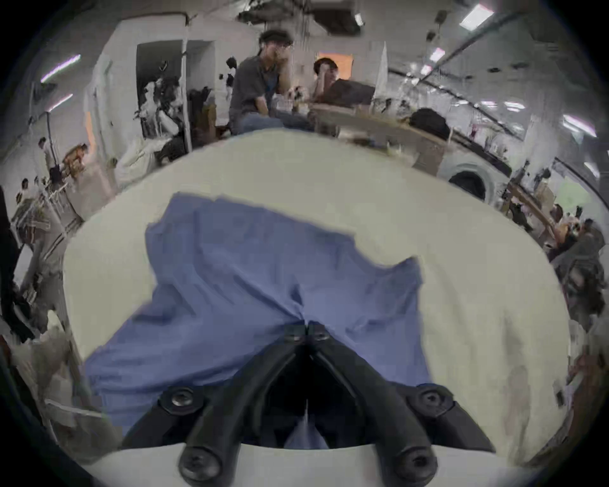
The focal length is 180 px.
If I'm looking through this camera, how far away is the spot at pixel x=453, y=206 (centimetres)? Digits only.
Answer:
50.0
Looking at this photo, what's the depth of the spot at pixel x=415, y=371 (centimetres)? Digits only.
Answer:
13.2
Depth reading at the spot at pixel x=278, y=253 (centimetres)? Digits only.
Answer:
21.6
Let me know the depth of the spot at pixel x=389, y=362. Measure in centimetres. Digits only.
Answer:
14.0
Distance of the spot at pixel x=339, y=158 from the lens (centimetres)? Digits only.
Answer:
60.9
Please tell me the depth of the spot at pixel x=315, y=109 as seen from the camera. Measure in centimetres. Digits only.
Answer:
83.2
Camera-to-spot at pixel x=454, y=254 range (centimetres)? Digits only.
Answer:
30.2
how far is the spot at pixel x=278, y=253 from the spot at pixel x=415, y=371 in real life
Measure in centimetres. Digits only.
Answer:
20.7
